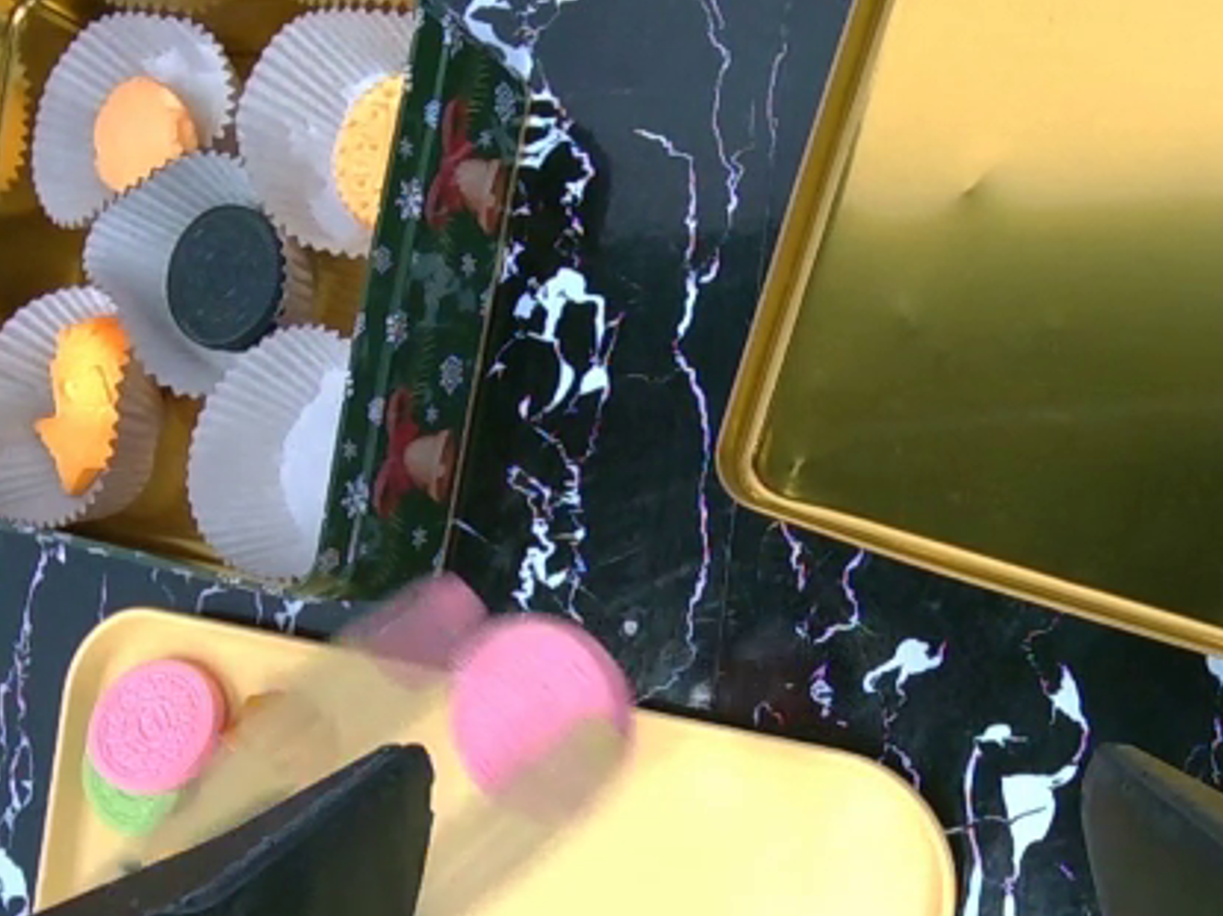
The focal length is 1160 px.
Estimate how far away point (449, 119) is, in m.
0.32
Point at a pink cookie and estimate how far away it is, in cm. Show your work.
Location: (154, 728)
Endpoints: (156, 661), (156, 793)
Apparent size = 793 − 661 = 132 px
Real size ≈ 4.4 cm
Distance = focal length × real size / apparent size = 1160 × 4.4 / 132 = 38.7 cm
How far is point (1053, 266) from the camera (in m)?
0.29
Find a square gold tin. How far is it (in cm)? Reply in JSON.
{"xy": [10, 257], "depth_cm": 37.2}
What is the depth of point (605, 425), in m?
0.34
